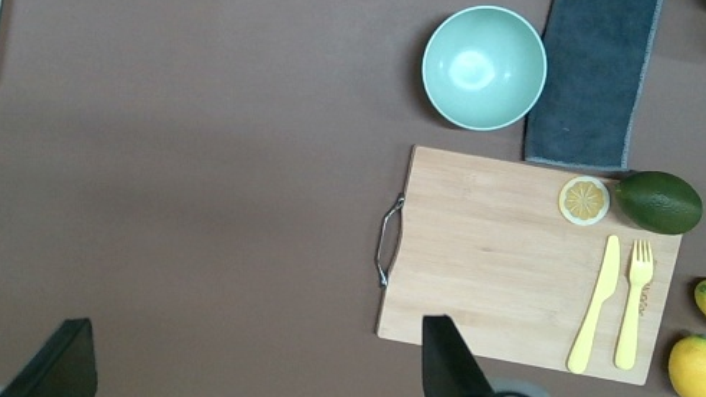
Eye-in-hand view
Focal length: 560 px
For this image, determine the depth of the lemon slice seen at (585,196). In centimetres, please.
64.0 centimetres.
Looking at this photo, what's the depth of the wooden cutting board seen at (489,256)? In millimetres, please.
652 millimetres.
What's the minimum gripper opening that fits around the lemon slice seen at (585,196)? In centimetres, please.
5.7 centimetres.
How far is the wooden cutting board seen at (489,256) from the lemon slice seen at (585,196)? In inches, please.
5.1 inches.
